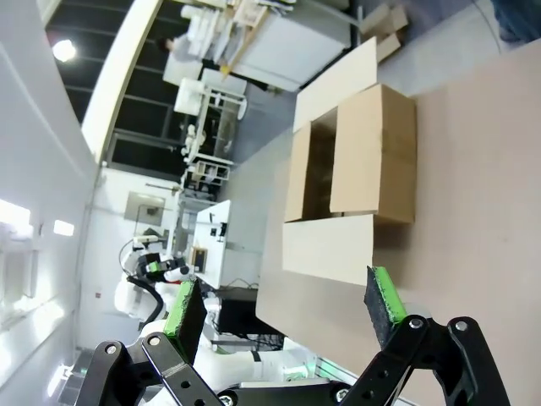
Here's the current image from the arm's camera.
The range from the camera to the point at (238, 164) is 15.7ft.
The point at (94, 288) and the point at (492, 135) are 17.8ft apart.
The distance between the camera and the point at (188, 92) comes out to 15.3ft.
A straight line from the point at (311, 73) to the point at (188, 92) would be 8.5ft long.
